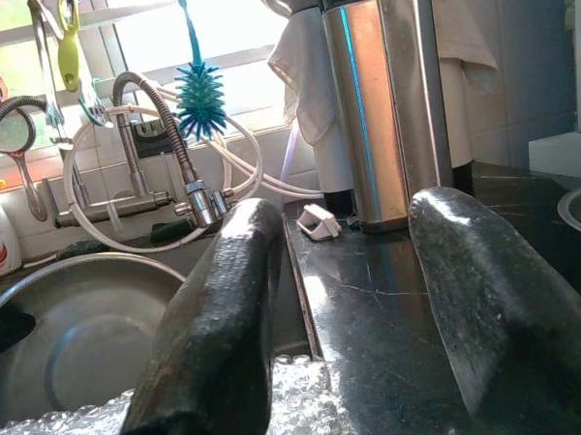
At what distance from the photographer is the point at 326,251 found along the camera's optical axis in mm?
394

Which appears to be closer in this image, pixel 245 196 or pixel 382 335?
pixel 382 335

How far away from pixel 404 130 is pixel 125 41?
528 millimetres

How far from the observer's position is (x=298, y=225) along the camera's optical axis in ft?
1.624

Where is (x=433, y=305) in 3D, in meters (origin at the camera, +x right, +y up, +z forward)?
(0.033, -0.020, 0.088)

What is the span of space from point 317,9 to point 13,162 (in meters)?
0.599

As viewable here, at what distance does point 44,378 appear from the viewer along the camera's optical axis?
0.298 metres

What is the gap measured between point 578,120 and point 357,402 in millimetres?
499

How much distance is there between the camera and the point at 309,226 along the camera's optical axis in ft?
1.533

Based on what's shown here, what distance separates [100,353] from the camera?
0.333m

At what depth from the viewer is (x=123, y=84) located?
1.771 ft

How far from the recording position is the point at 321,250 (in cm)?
40.1

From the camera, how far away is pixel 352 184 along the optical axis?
427 millimetres

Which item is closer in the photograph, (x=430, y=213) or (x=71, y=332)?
(x=430, y=213)

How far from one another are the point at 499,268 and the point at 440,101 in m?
0.364

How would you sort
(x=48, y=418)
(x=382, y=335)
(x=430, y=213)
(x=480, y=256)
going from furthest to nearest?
(x=382, y=335) > (x=48, y=418) > (x=430, y=213) > (x=480, y=256)

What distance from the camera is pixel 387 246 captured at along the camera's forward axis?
0.370 m

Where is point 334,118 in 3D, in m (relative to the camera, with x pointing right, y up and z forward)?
(0.055, 0.124, 0.477)

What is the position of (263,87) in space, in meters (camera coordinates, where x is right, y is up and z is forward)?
(-0.046, 0.224, 0.659)

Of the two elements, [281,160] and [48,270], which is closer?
[48,270]

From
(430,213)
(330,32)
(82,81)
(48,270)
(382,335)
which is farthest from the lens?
(82,81)

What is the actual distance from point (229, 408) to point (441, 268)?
0.158ft

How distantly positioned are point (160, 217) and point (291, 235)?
10.31 inches
